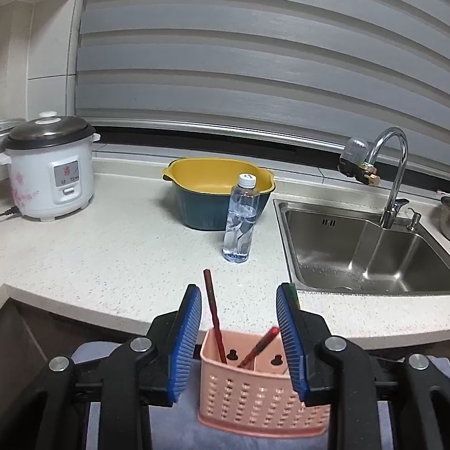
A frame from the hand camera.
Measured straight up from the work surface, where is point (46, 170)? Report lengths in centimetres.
14.3 cm

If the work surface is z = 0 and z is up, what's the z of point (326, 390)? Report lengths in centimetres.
28.4 cm

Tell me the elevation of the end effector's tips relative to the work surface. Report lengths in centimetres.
26.4 cm

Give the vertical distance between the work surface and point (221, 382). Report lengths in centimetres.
5.6 cm

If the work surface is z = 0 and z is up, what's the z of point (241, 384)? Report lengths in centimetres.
6.1 cm

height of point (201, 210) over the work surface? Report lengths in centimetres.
6.0 cm

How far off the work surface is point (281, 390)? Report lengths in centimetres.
6.1 cm

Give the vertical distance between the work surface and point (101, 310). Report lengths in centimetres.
0.0 cm

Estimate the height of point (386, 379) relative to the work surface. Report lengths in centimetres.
28.7 cm

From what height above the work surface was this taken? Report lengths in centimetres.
35.6 cm

